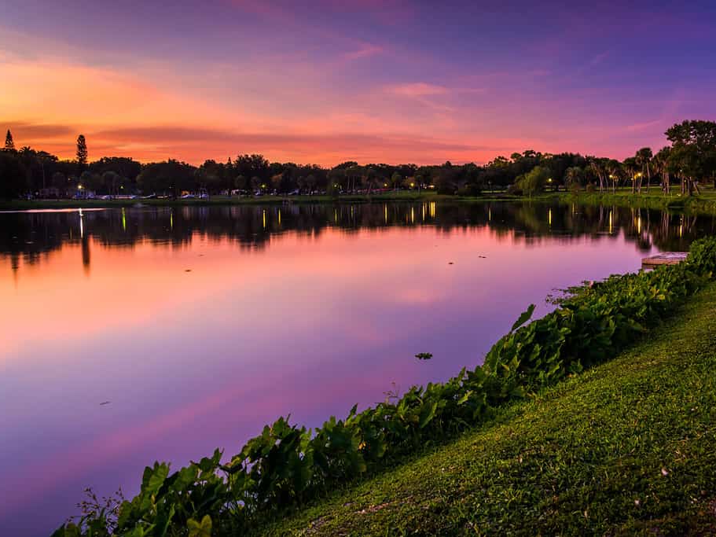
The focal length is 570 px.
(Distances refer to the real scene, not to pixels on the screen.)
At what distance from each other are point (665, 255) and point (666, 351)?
59.4ft

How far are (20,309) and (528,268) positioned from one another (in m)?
19.9

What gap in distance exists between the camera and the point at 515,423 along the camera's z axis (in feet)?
23.1

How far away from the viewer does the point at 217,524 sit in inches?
220

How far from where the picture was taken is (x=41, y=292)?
2136 centimetres

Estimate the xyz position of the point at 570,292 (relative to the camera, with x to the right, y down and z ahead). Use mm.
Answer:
(7406, 847, 19531)

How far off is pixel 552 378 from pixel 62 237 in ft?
142

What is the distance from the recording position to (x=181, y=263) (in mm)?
28716

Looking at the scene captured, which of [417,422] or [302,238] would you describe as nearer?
[417,422]

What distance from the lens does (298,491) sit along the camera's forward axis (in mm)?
5960

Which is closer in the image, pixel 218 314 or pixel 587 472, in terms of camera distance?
pixel 587 472

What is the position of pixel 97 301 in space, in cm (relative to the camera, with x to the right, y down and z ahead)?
(-904, 114, 1984)

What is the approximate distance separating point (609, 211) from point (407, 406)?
69.2 m

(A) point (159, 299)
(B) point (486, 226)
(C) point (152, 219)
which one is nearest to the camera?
(A) point (159, 299)

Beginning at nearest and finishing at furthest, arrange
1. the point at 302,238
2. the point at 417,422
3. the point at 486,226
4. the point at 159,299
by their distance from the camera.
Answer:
the point at 417,422
the point at 159,299
the point at 302,238
the point at 486,226

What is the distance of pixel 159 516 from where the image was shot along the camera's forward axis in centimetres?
508

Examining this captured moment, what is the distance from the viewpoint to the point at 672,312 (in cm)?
1233

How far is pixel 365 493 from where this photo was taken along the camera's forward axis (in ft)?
18.9

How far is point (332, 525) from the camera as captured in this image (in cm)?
503

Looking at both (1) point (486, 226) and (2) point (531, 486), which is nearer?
(2) point (531, 486)

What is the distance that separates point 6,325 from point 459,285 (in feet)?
49.0

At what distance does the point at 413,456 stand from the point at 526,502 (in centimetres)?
219

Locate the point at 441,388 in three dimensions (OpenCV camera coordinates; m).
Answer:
(1.17, 1.69, 7.93)
